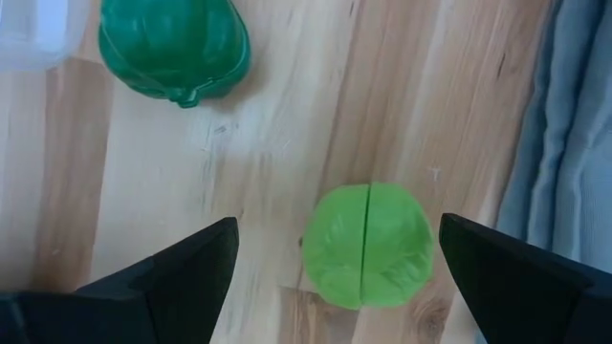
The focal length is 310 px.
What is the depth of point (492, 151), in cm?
14.1
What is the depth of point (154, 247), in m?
0.15
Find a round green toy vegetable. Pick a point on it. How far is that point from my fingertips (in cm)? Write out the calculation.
Where the fingertips would meet: pixel (337, 229), depth ≈ 11.0 cm
Round green toy vegetable: pixel (368, 238), depth ≈ 10.7 cm
Ahead = object depth - fingertip depth = 10.7 - 11.0 = -0.3 cm
Right of the fingertips ≈ 1.0 cm
Down from the fingertips ≈ 0.3 cm
Total distance = sqrt(ahead^2 + right^2 + down^2) = sqrt((-0.3)^2 + 1.0^2 + 0.3^2) = 1.1 cm
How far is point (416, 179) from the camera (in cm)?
14.3
